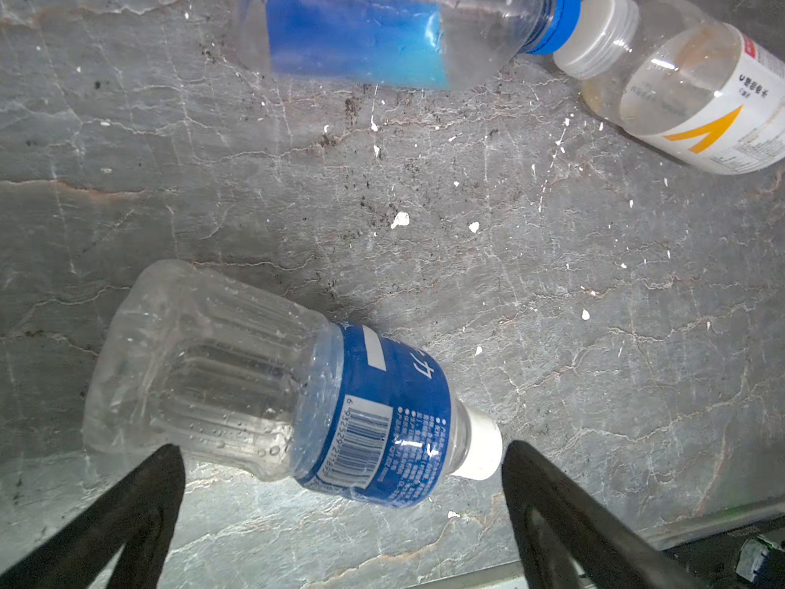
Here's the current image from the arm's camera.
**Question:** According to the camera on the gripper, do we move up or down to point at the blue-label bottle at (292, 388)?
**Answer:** up

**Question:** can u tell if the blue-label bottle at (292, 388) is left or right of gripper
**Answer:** left

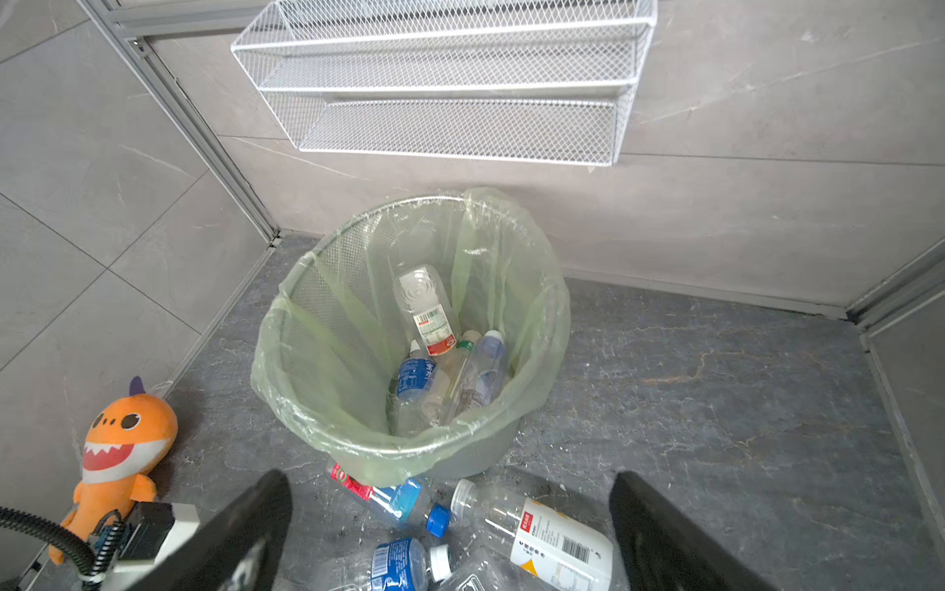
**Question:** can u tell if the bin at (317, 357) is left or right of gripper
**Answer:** left

